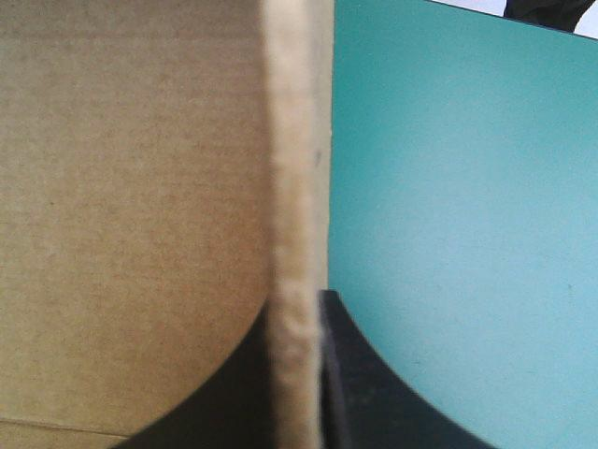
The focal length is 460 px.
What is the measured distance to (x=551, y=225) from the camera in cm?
33.9

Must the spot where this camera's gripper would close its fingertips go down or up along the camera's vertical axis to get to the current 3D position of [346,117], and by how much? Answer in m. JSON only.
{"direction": "up", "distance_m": 0.108}

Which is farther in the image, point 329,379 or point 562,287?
point 562,287

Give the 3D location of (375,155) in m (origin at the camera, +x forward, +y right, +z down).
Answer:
(0.391, 0.065, -0.040)

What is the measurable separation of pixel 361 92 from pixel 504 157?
0.134 metres

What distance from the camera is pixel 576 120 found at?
366 millimetres

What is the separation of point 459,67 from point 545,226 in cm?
15.6

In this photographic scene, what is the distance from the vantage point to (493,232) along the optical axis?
34.6 cm

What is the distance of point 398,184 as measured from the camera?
0.377 metres

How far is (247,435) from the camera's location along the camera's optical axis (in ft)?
0.201

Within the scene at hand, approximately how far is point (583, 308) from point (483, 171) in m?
0.118

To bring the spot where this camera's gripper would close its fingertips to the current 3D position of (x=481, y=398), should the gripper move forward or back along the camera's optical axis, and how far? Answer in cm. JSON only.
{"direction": "forward", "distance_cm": 18.4}

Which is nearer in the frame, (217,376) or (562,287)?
(217,376)

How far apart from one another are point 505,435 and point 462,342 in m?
0.060

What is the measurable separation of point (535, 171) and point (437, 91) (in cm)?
10.5

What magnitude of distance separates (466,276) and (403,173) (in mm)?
95

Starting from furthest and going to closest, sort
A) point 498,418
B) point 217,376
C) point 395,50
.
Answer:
point 395,50 > point 498,418 > point 217,376

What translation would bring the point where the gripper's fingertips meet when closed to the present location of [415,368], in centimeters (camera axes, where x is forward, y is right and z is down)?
(19.9, 8.0, 8.2)

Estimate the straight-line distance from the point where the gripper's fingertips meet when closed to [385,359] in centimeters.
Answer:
22.8

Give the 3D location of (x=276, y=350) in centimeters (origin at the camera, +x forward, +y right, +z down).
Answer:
(8.9, -0.4, 2.8)

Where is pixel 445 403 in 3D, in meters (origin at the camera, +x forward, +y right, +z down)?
(0.310, 0.098, 0.134)

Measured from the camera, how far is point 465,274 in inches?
13.30

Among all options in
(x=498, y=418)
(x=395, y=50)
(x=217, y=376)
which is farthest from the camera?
(x=395, y=50)

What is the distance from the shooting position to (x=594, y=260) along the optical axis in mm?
325

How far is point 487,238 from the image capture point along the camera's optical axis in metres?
0.345

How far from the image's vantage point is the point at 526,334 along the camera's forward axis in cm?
31.5

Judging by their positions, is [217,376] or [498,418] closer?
[217,376]
